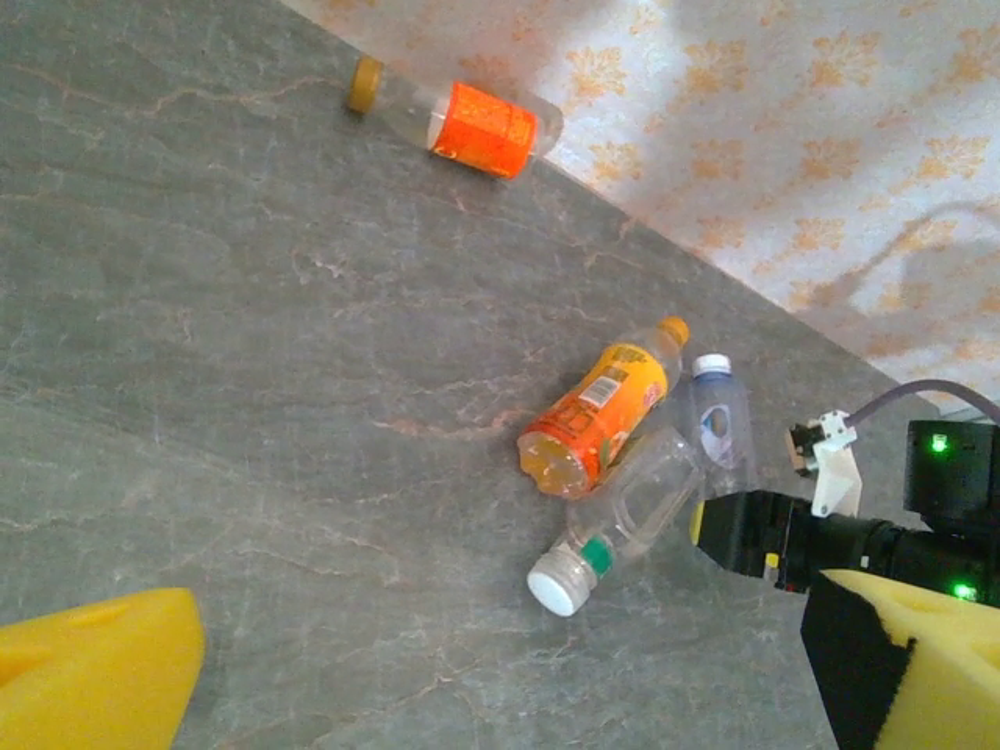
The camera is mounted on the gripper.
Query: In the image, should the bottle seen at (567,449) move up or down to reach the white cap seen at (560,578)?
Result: Down.
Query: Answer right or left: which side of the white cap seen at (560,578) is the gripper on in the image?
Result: Left.
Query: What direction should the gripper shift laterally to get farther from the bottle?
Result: Left.
